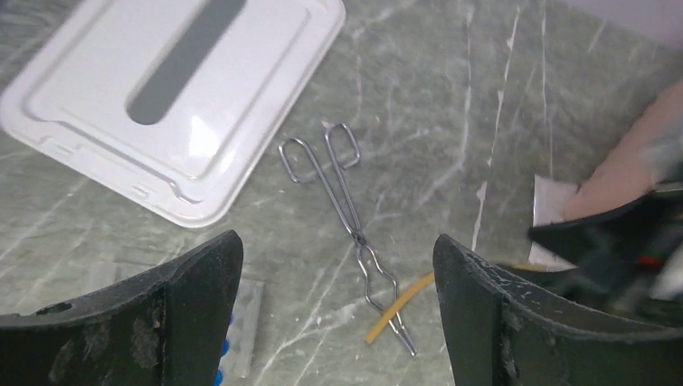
Q: Farther one, pixel column 275, row 343 or pixel column 176, row 320?
A: pixel column 275, row 343
Q: dist pixel column 350, row 333 to pixel column 176, row 320? [cm]
A: 29.0 cm
Q: Calculate the distance from pixel column 144, row 138 to pixel column 384, row 174. [cm]
A: 22.8 cm
